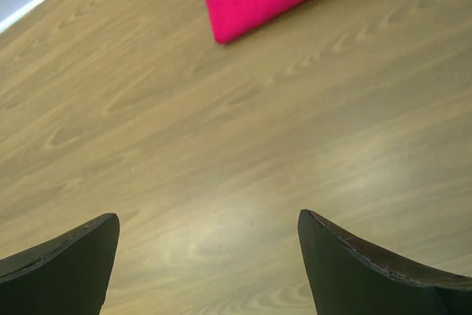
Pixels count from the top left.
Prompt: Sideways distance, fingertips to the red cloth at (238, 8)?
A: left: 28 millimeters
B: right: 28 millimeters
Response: B: right: 28 millimeters

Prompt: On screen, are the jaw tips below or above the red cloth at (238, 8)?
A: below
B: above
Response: A: below

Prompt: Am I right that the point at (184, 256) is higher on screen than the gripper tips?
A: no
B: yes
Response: A: no

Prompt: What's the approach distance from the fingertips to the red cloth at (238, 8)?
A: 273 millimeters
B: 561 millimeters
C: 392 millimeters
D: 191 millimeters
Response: A: 273 millimeters

